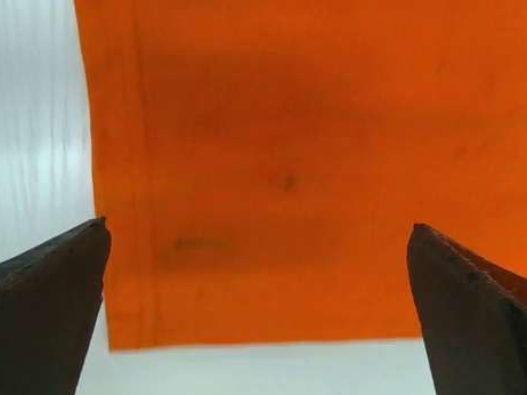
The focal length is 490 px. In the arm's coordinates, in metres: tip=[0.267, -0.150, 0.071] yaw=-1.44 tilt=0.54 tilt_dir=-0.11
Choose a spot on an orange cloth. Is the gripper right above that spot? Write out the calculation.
Orange cloth: at (446, 49)
Going straight down, the gripper lands at: (245, 167)
Gap right in the image ~ 0.080 m
Gap up in the image ~ 0.047 m
Image right, in the arm's axes = (cos(yaw), sin(yaw)) = (cos(-1.44), sin(-1.44)) = (0.130, -0.991)
Image up, in the arm's axes = (-sin(yaw), cos(yaw)) = (0.991, 0.130)
Move = gap right * image right + gap up * image up = 0.080 * (0.130, -0.991) + 0.047 * (0.991, 0.130) = (0.057, -0.073) m
Target = tip + move = (0.267, -0.150) + (0.057, -0.073) = (0.324, -0.223) m
Length of the move = sqrt(0.057**2 + (-0.073)**2) = 0.093 m
Lined up (within 0.02 m)? 0.093 >= 0.02, so no
